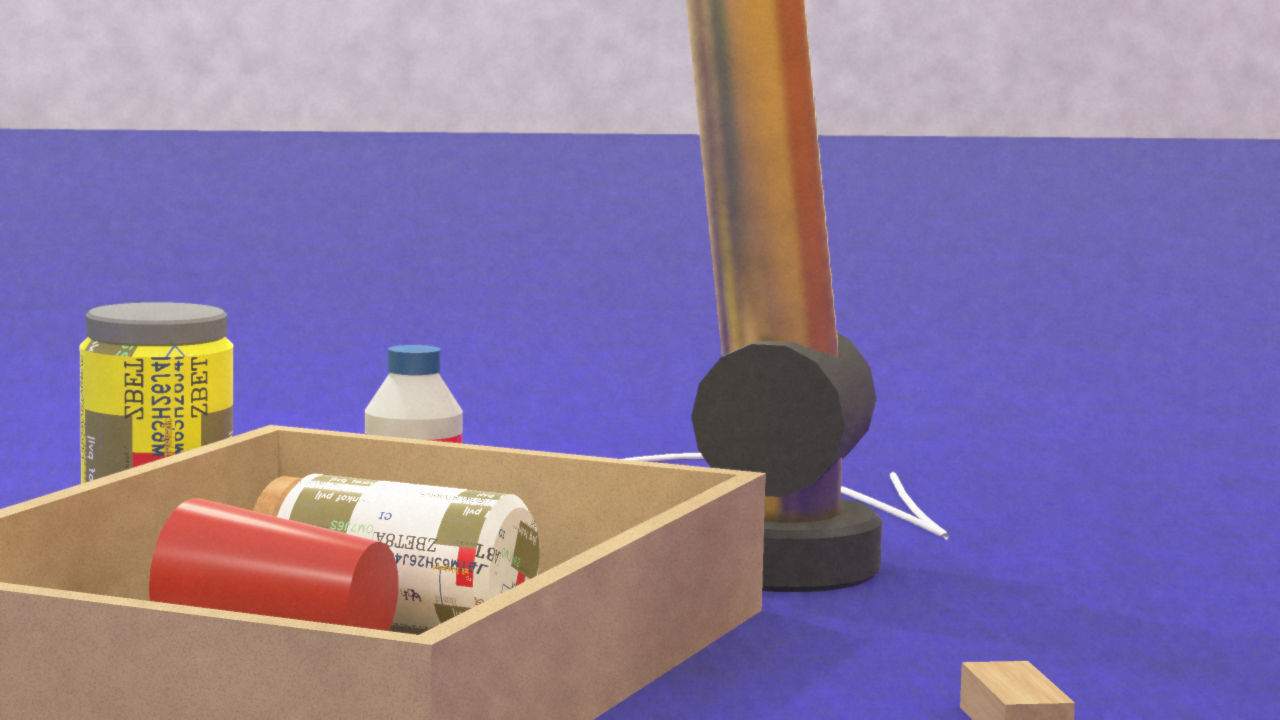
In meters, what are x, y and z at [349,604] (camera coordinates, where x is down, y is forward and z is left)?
(0.115, 1.303, 0.137)

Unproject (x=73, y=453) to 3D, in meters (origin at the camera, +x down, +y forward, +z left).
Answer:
(0.064, 1.877, 0.385)

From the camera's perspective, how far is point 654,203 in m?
3.70

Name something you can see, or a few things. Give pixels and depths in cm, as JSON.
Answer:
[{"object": "cup", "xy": [272, 567], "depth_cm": 131.4}]

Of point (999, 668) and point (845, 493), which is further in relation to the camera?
point (845, 493)

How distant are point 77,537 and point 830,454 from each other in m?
0.41

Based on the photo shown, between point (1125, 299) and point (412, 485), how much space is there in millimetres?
1527

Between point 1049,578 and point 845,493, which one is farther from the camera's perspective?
point 845,493

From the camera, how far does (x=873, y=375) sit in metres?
2.29

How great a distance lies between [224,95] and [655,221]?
5.197 ft

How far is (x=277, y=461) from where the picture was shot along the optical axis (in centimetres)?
156.7

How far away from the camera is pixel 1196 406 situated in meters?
2.17

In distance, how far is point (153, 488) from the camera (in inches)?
56.93

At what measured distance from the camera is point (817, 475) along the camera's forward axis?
1514mm

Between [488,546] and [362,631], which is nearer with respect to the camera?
[362,631]

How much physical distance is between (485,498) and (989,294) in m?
1.51

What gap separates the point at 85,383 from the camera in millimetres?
1574

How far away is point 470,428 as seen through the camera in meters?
2.00
